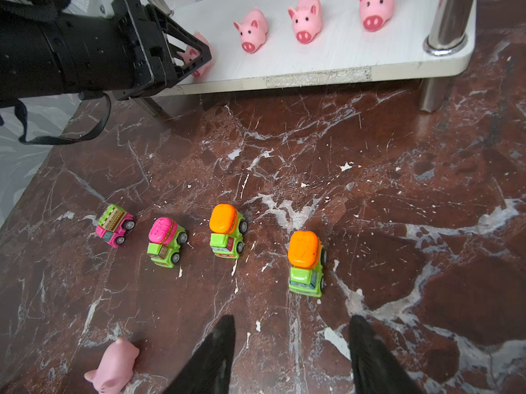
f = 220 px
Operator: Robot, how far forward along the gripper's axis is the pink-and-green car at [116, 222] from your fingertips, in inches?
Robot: About 7.9in, forward only.
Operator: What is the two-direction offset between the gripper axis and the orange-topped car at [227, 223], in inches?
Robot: It's 2.3in to the left and 1.5in down in the gripper's frame.
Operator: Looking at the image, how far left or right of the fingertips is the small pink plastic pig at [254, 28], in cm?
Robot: About 3.6cm to the left.
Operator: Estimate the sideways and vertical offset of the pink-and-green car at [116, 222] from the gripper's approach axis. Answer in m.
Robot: You'd move 0.233m to the left and 0.077m down.
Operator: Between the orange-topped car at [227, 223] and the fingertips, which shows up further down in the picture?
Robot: In the picture, the fingertips appear further down.
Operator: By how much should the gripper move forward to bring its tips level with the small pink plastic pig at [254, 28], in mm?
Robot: Estimated 255mm.
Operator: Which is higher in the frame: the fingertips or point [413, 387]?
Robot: The fingertips are higher in the frame.
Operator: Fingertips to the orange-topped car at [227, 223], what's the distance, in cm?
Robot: About 15.0cm straight-line.
